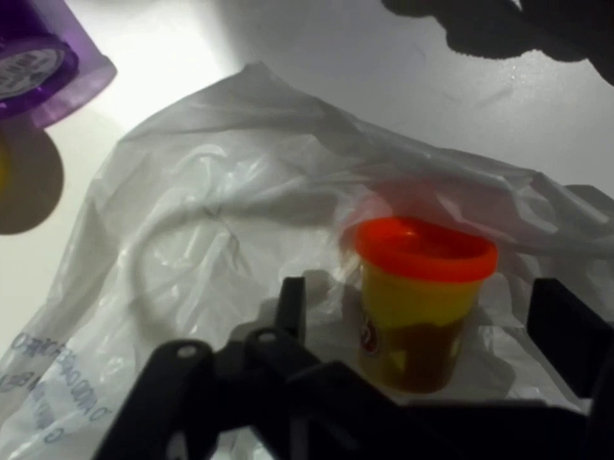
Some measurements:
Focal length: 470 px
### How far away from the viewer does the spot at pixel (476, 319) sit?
about 18.3 cm

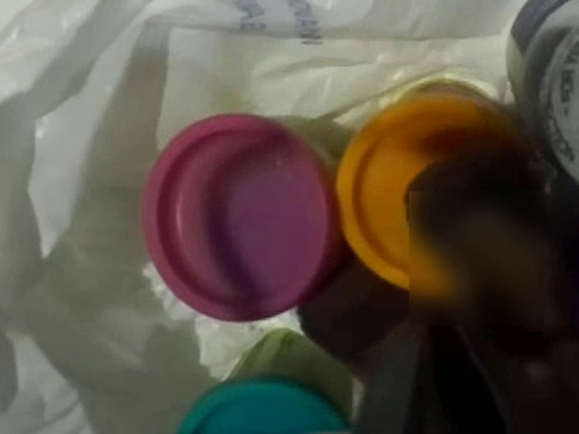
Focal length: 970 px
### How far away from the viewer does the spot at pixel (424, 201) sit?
about 22.4 cm

